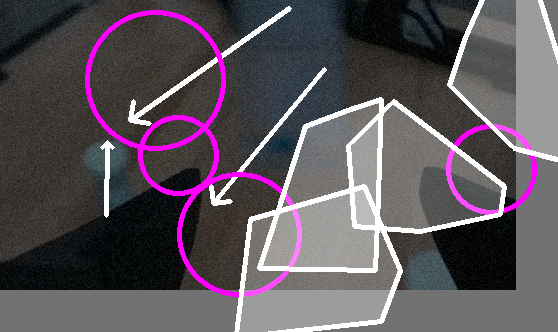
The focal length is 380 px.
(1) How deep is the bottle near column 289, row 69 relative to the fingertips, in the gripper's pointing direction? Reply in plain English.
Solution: Still 5 millimetres.
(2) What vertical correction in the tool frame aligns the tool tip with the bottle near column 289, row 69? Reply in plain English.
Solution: Approximately 32 millimetres up.
